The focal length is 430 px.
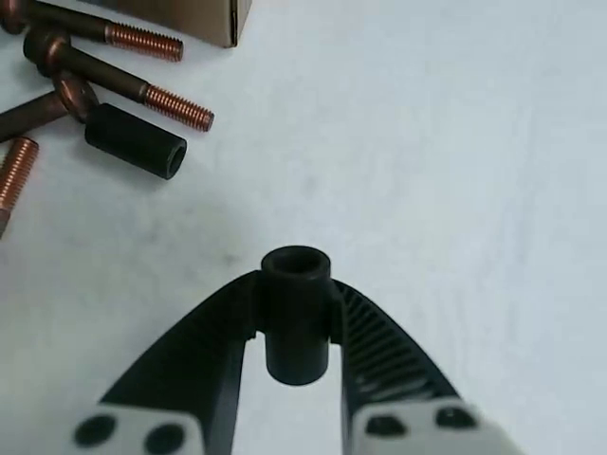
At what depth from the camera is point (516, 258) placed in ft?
0.62

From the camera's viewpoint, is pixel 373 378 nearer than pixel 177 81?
Yes

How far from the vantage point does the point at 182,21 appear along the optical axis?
0.585 ft

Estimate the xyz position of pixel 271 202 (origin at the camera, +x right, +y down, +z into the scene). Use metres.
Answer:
(-0.012, -0.008, 0.179)

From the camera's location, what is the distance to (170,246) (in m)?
0.17

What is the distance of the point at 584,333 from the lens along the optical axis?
189 mm

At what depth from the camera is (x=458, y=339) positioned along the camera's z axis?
0.18 meters

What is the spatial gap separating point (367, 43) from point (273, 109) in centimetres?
5.4

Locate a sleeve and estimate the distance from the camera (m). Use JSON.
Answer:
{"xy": [295, 321], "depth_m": 0.116}

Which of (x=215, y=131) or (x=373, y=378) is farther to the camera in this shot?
(x=215, y=131)

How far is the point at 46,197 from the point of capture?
0.17 m

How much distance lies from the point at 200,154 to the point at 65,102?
53 mm

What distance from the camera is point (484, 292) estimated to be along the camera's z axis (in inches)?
7.30

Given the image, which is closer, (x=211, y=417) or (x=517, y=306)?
(x=211, y=417)

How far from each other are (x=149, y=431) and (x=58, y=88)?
5.68 inches

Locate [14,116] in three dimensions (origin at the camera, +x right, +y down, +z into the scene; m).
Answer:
(-0.107, -0.040, 0.161)

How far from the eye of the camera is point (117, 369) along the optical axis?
164 mm

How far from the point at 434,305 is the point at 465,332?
0.056 feet
